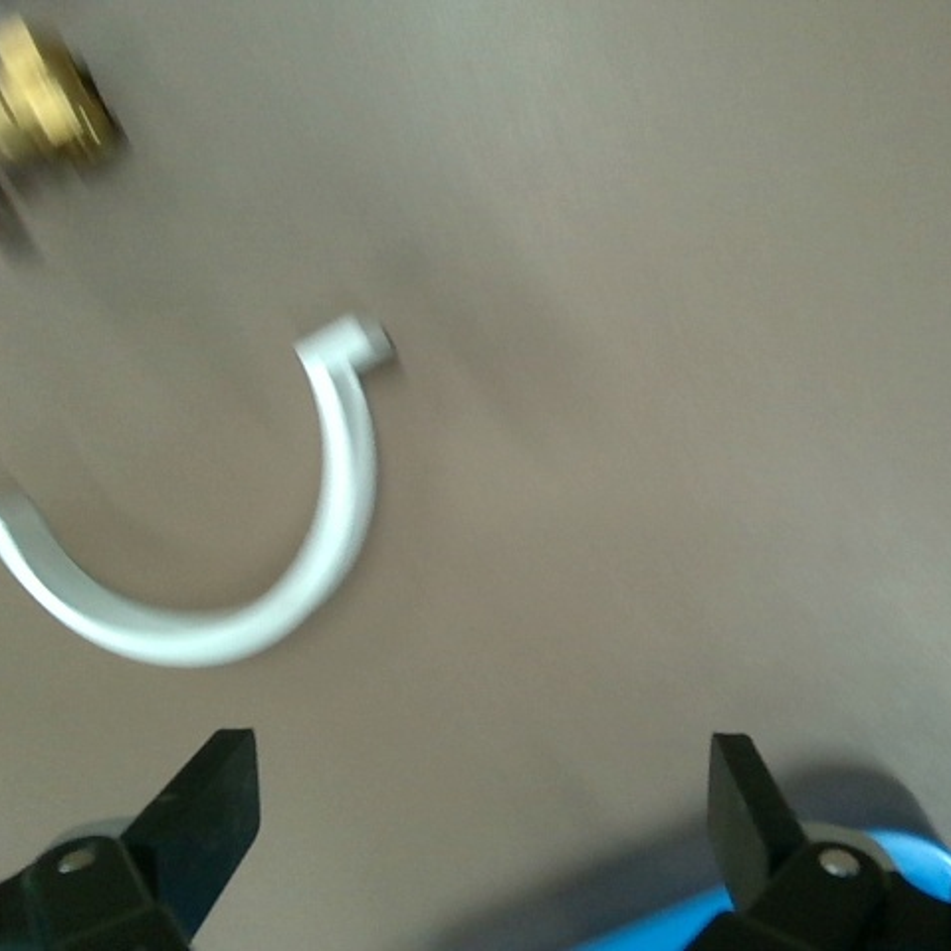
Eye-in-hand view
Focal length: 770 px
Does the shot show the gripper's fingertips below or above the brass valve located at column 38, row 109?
below
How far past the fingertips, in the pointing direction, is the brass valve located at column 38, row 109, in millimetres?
125 mm
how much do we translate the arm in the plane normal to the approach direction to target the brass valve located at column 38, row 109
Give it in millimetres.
167 mm left, 186 mm up
